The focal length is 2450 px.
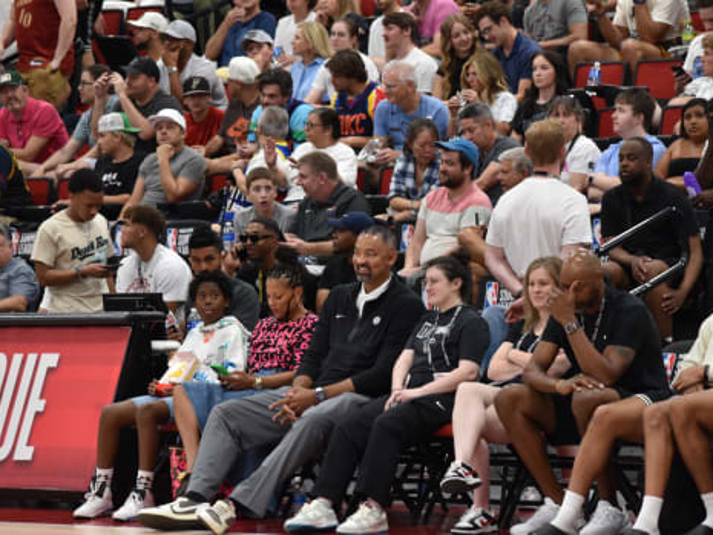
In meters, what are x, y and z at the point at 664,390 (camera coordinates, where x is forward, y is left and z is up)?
(11.45, -1.44, -0.57)

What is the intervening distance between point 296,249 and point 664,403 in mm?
5765

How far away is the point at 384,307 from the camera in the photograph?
13.3 metres

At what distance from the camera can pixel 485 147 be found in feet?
56.4

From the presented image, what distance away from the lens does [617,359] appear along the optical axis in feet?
36.9

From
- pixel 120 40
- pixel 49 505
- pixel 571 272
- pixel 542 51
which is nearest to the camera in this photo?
pixel 571 272

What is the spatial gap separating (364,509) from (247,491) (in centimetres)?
90

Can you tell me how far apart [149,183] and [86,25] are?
708 centimetres

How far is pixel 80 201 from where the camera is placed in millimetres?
17338

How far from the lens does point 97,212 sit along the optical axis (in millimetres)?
18038

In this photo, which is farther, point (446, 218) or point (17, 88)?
point (17, 88)

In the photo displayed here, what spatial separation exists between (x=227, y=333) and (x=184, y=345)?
0.33 m

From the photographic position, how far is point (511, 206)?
14.1 metres

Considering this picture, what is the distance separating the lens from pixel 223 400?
13.4 meters

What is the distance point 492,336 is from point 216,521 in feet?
7.63

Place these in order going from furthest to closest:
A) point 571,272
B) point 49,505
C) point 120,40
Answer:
1. point 120,40
2. point 49,505
3. point 571,272

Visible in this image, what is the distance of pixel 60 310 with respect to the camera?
17157mm

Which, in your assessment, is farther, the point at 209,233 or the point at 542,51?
the point at 542,51

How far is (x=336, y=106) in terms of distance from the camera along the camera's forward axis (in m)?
20.8

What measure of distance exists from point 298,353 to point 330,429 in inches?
51.6

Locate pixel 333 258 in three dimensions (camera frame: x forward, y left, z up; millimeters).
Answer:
(16220, 153, 61)

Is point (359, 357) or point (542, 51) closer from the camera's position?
point (359, 357)

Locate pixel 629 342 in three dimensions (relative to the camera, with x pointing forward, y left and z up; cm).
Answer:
(1133, -126, -35)
